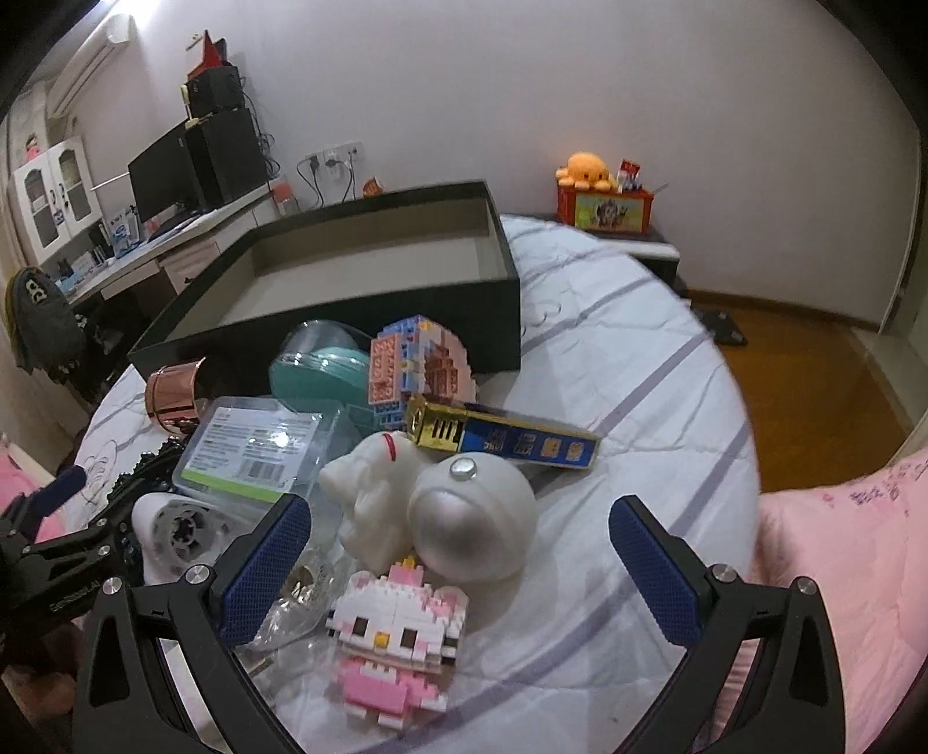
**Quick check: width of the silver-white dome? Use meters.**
0.040 metres

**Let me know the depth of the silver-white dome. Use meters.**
0.099 metres

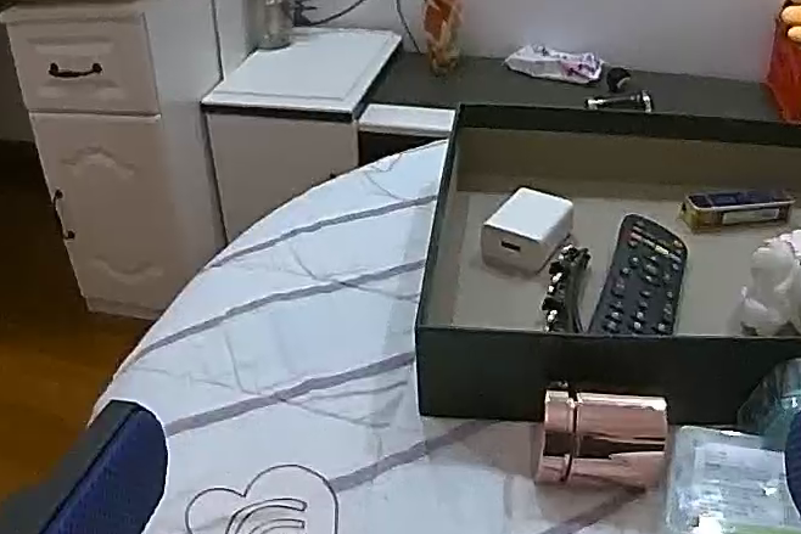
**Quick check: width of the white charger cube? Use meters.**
0.051 metres

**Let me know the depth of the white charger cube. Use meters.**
0.440 metres

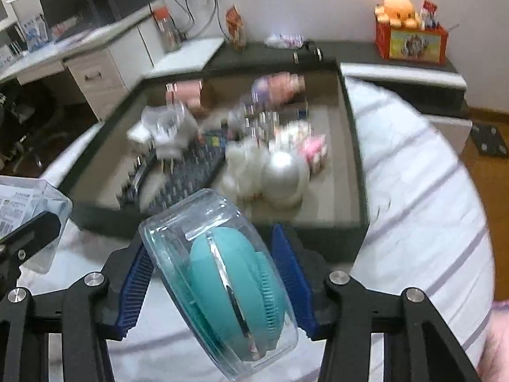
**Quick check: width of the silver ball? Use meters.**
0.038 metres

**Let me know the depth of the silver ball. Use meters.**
0.210 metres

